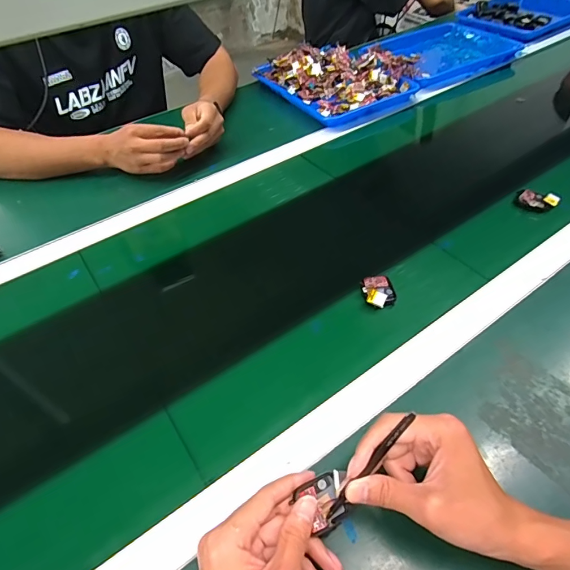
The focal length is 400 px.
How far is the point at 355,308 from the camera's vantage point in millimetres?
490

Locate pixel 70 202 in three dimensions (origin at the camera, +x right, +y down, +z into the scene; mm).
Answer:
(-368, -142, 684)

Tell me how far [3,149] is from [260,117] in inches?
18.48

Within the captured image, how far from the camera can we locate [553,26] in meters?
1.08

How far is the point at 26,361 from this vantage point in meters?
0.75

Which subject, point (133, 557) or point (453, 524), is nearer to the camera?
point (453, 524)

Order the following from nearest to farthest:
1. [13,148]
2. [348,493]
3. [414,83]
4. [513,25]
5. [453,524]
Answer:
[453,524] < [348,493] < [13,148] < [414,83] < [513,25]

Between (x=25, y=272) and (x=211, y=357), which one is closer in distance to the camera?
(x=25, y=272)

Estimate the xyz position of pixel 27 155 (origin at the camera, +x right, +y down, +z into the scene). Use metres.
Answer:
(-0.440, -0.221, 0.682)

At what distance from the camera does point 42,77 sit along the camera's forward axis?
0.75 metres

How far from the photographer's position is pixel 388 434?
30.6cm

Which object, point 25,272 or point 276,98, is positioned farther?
point 276,98

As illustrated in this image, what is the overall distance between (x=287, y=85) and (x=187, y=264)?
461mm

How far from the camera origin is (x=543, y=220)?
60.6 cm

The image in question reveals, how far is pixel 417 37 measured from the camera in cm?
103.3

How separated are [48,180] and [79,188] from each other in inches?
2.46

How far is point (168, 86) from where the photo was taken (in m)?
0.98

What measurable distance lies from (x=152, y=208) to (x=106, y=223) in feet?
0.24

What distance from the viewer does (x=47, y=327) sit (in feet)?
2.58

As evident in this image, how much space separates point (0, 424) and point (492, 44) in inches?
53.36

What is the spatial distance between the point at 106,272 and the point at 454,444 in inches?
18.99

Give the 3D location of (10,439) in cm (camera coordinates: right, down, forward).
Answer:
(-47.7, 26.9, 69.4)

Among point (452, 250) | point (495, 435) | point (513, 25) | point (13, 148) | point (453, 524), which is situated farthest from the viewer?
point (513, 25)
